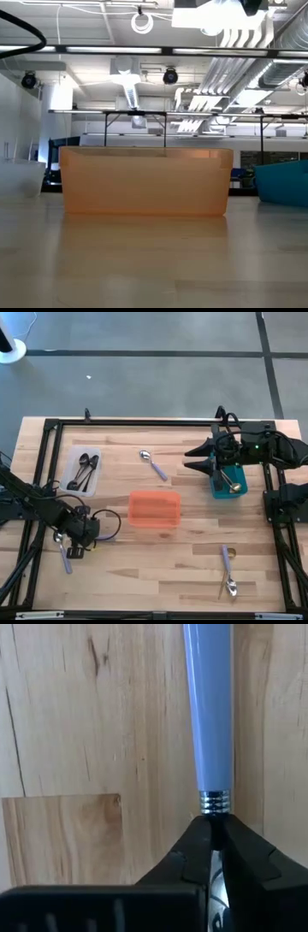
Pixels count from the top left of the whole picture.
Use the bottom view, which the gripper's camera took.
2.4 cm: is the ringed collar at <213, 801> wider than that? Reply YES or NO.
NO

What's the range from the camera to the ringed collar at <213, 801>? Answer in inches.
roughly 3.9 in

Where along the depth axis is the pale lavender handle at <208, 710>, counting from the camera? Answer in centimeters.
roughly 9.5 cm

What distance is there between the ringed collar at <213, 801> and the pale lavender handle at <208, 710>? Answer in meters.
roughly 0.032 m

